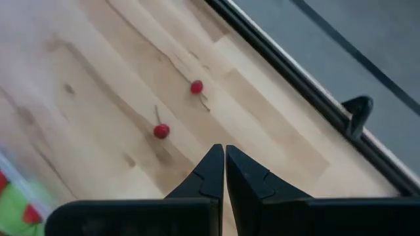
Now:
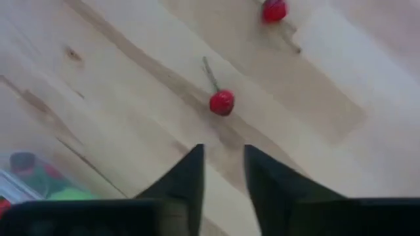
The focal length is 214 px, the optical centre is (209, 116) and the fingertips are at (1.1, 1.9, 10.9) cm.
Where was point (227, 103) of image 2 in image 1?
[164, 131]
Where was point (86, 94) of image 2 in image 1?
[69, 116]
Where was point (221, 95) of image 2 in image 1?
[162, 126]
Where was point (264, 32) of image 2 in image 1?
[191, 98]
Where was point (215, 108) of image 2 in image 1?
[157, 133]
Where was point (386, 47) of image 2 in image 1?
[252, 116]
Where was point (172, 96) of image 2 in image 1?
[130, 125]
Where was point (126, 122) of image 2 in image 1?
[93, 137]
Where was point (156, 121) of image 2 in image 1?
[115, 139]
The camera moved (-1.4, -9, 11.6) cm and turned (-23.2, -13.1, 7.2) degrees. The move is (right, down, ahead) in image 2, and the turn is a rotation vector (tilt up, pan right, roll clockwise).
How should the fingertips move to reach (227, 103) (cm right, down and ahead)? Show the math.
In image 1: (164, 131)
Lens distortion: small
Without the rotation = (164, 131) rotated by (23.2, 13.1, -7.2) degrees = (210, 45)
Disparity in y = 45 - 103 = -58 px
Pixels from centre = 45 - 116 = -71 px
Depth = (focal length · move down - pixels from centre · move ahead) / disparity = (214 · (-9) - (-71) · 11.6) / (-58) = (-1926 - (-823.6)) / (-58) = -1102.4 / (-58) = 19.0 cm
Right of the camera = (x - centre x) · depth / focal length = (227 - 209) · 19.0 / 214 = 1.6 cm
Down from the camera = (y - centre y) · depth / focal length = (103 - 116) · 19.0 / 214 = -1.2 cm
Offset = (right, down, depth) - fingertips = (1.6, -1.2, 19.0) - (1.1, 1.9, 10.9) = (0.5, -3.1, 8.1) cm
Is that point where the fingertips would close? no
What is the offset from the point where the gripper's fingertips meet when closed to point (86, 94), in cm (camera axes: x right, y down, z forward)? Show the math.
In image 1: (69, 116)
Lens distortion: small
Without the rotation = (69, 116) rotated by (23.2, 13.1, -7.2) degrees = (120, 44)
Disparity in y = 44 - 94 = -50 px
Pixels from centre = 44 - 116 = -72 px
Depth = (focal length · move down - pixels from centre · move ahead) / disparity = (214 · (-9) - (-72) · 11.6) / (-50) = (-1926 - (-835.2)) / (-50) = -1090.8 / (-50) = 21.8 cm
Right of the camera ≈ -12.7 cm
Down from the camera ≈ -2.3 cm
Offset = (right, down, depth) - fingertips = (-12.7, -2.3, 21.8) - (1.1, 1.9, 10.9) = (-13.8, -4.2, 10.9) cm
Is that point where the fingertips would close? no
